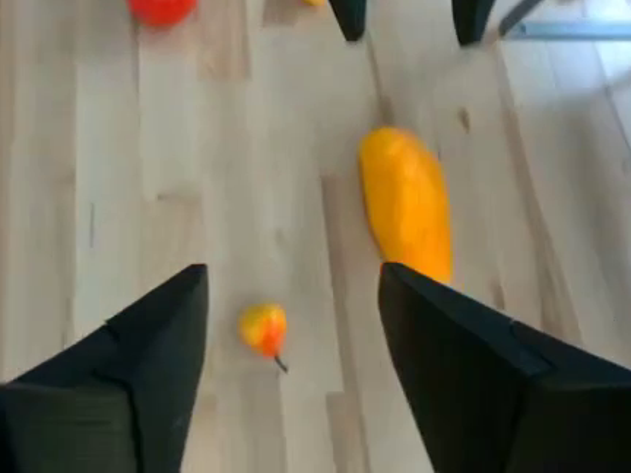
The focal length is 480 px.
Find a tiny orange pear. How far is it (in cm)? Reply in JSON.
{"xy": [263, 330], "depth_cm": 30.2}
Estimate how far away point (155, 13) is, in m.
0.353
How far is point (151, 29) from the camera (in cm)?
37.3
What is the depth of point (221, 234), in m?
0.341
